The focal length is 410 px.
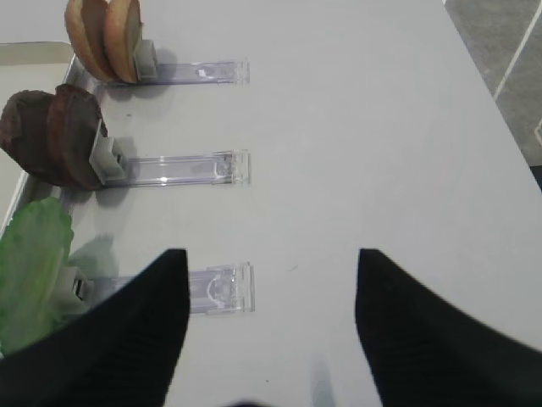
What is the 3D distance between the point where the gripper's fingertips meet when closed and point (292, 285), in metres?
0.22

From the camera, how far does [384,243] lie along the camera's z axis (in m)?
0.36

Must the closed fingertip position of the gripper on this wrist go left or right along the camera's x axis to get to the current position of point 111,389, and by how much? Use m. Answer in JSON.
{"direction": "left", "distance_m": 0.026}

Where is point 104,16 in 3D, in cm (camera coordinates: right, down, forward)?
(-17.1, -17.6, 42.2)

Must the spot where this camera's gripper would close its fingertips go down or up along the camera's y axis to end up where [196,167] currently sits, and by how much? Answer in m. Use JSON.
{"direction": "up", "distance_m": 0.048}

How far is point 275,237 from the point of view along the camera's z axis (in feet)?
1.19

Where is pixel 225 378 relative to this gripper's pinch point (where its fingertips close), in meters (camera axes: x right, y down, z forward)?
(-0.034, 0.109, 0.175)

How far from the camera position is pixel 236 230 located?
14.50 inches

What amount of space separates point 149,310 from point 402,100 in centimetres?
42.5

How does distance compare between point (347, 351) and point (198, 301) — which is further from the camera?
point (198, 301)

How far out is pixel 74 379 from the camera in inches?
2.30

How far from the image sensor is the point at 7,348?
0.782ft

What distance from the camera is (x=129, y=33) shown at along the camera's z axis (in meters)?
0.42

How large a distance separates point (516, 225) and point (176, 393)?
12.16 inches

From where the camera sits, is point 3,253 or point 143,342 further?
point 3,253

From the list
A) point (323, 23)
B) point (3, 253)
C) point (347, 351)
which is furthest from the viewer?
point (323, 23)

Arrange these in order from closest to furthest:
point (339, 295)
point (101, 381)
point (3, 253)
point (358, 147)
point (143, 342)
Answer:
point (101, 381), point (143, 342), point (3, 253), point (339, 295), point (358, 147)

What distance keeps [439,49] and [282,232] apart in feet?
1.05

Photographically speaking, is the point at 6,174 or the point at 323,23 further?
the point at 323,23

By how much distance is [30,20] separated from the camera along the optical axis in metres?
0.56

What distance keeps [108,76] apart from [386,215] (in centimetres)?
32.3

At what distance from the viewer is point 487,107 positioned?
450 mm

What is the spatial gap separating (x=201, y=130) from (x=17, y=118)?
16.6 centimetres

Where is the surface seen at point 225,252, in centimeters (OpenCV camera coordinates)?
(-4.1, 5.3, 35.6)

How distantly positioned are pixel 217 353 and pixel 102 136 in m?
0.22

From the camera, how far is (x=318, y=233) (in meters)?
0.36

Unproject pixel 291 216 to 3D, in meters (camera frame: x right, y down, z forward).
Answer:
(0.017, 0.024, 0.375)
